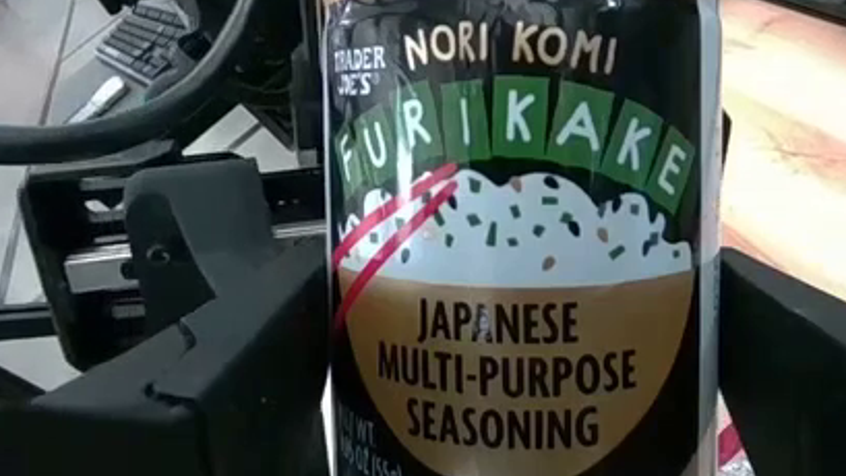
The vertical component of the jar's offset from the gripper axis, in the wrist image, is 1.1 inches up.
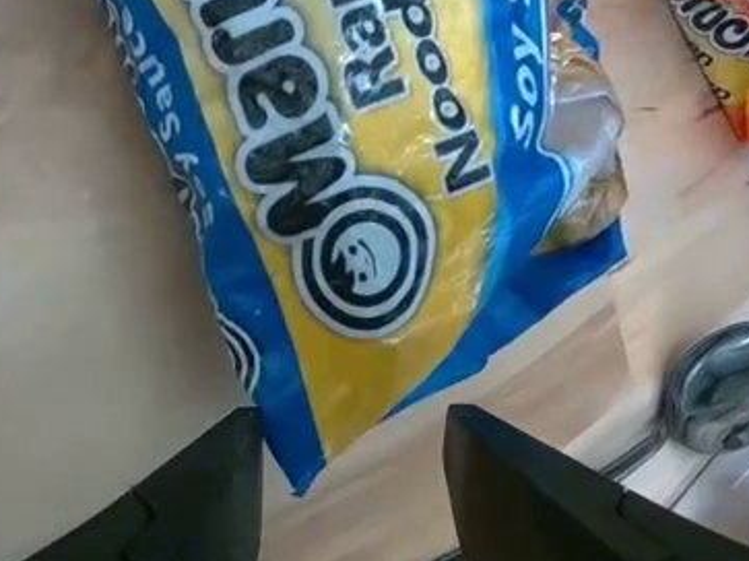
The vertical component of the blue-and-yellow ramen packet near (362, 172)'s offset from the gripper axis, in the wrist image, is 1.7 inches up.
